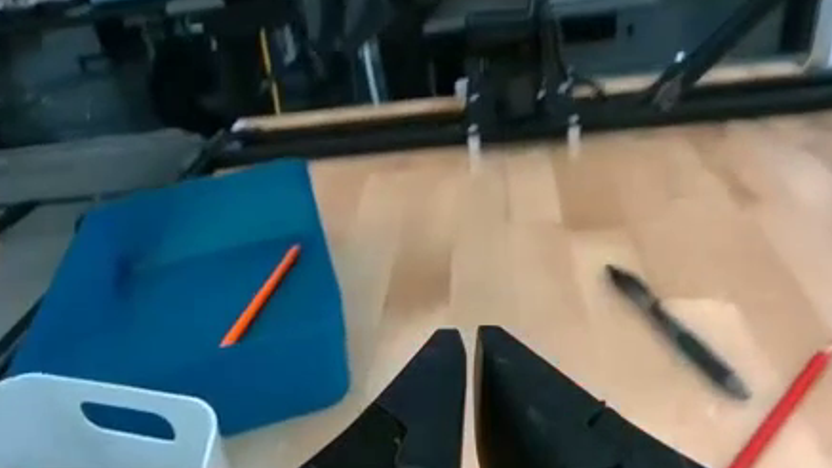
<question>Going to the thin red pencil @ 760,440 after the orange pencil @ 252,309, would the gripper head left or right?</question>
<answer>right</answer>
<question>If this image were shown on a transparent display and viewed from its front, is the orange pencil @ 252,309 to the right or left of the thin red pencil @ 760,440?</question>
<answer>left</answer>
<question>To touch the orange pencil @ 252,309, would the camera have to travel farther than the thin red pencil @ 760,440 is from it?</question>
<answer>yes</answer>
